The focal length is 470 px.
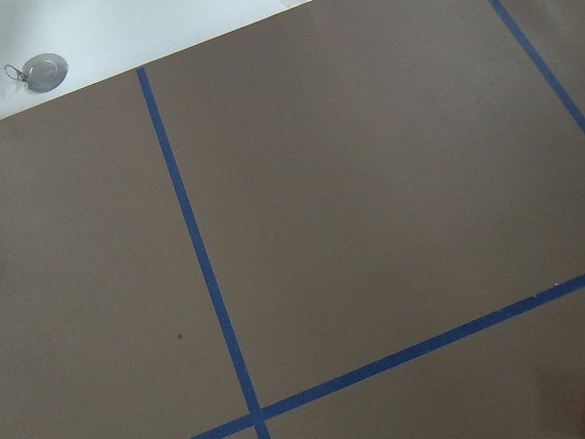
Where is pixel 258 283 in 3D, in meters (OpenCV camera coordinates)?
(-0.033, 0.062, 0.454)

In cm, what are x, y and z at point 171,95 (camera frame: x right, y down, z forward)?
(-13.6, -13.9, 52.8)

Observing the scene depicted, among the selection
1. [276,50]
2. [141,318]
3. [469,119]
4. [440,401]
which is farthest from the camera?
[276,50]

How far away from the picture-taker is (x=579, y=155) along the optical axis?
1.552 feet

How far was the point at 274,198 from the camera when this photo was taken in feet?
1.576

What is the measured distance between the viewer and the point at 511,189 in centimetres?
46.6

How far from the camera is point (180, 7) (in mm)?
694

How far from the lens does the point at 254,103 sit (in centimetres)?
51.7

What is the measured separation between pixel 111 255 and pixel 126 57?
1.100 feet

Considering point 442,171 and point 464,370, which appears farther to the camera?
point 442,171

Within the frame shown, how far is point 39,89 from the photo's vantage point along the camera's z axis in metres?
0.661

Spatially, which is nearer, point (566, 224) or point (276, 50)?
point (566, 224)

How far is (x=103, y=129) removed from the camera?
1.707ft

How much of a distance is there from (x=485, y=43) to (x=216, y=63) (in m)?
0.296

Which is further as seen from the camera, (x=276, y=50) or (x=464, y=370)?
(x=276, y=50)

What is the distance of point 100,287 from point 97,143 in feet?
0.526

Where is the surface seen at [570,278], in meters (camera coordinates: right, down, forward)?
(0.251, 0.054, 0.436)

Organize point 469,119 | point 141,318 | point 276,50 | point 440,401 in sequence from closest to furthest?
point 440,401
point 141,318
point 469,119
point 276,50

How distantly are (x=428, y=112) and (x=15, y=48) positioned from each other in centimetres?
59.8

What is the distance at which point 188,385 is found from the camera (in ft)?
1.403

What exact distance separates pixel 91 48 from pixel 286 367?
539 mm

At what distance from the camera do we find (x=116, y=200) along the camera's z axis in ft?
1.614

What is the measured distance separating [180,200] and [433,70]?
0.993 feet
